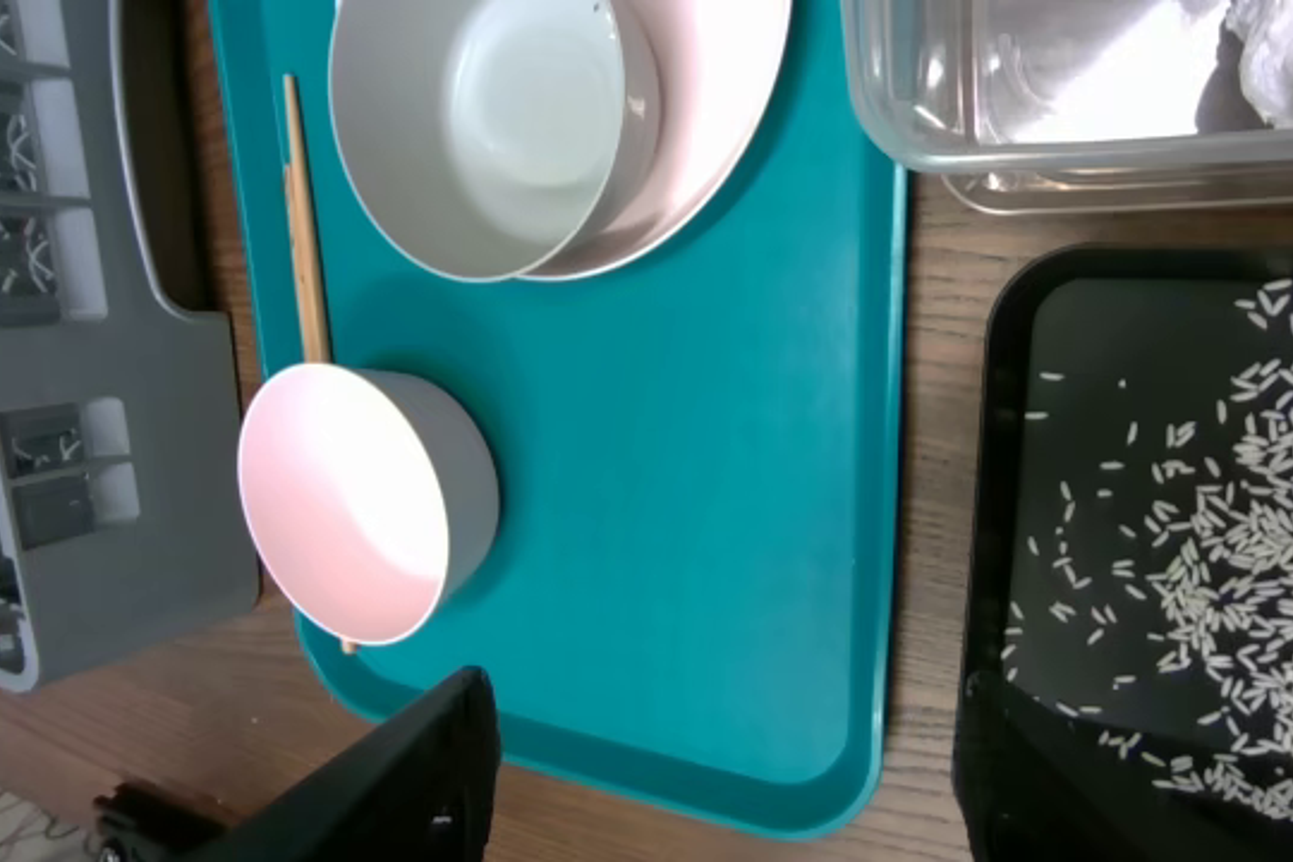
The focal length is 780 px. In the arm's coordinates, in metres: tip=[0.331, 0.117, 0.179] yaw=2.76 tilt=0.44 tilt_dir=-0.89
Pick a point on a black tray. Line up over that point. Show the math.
Black tray: pixel (1109, 314)
Where the gripper would land: (934, 420)
Gap right in the picture ≈ 0.051 m
Gap up in the picture ≈ 0.038 m
Picture right, in the arm's axes = (cos(yaw), sin(yaw)) = (cos(2.76), sin(2.76)) = (-0.928, 0.372)
Picture up, in the arm's axes = (-sin(yaw), cos(yaw)) = (-0.372, -0.928)
Move = gap right · picture right + gap up · picture up = 0.051 · (-0.928, 0.372) + 0.038 · (-0.372, -0.928) = (-0.061, -0.016) m
Goal = tip + move = (0.331, 0.117) + (-0.061, -0.016) = (0.270, 0.101) m
Length of the move = √((-0.061)² + (-0.016)²) = 0.063 m
Already lined up (within 0.02 m)? 0.063 ≥ 0.02, so no
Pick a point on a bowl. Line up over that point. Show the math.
Bowl: pixel (494, 92)
Where the gripper would land: (934, 420)
Gap right in the picture ≈ -0.169 m
Gap up in the picture ≈ 0.115 m
Picture right, in the arm's axes = (cos(yaw), sin(yaw)) = (cos(2.76), sin(2.76)) = (-0.928, 0.372)
Picture up, in the arm's axes = (-sin(yaw), cos(yaw)) = (-0.372, -0.928)
Move = gap right · picture right + gap up · picture up = -0.169 · (-0.928, 0.372) + 0.115 · (-0.372, -0.928) = (0.114, -0.170) m
Goal = tip + move = (0.331, 0.117) + (0.114, -0.170) = (0.445, -0.053) m
Length of the move = √(0.114² + (-0.170)²) = 0.205 m
Already lined up (within 0.02 m)? 0.205 ≥ 0.02, so no
